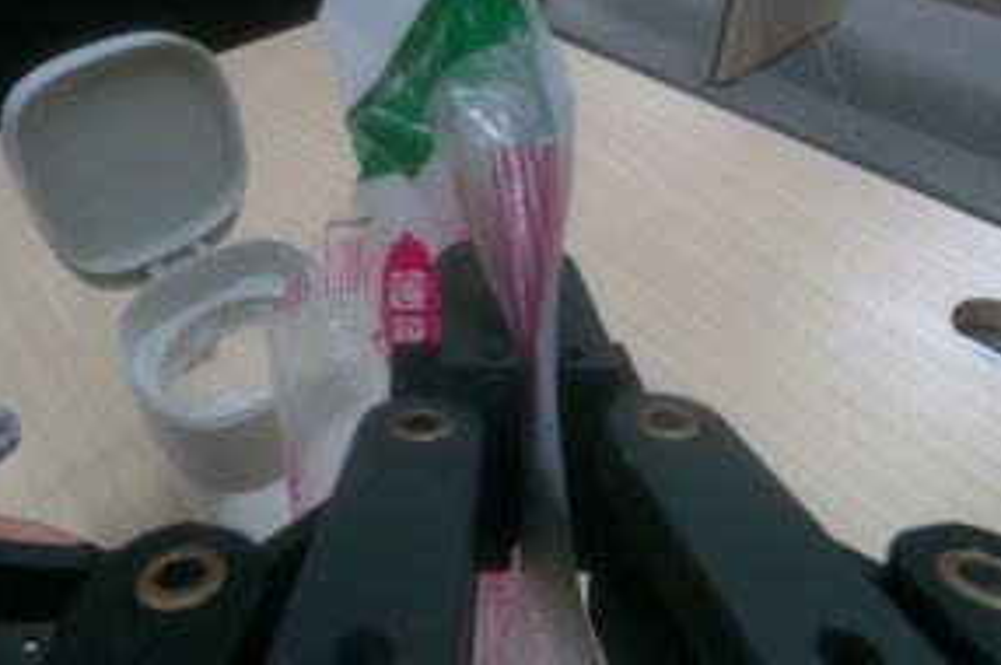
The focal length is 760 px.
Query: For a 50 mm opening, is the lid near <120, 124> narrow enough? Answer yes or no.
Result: no
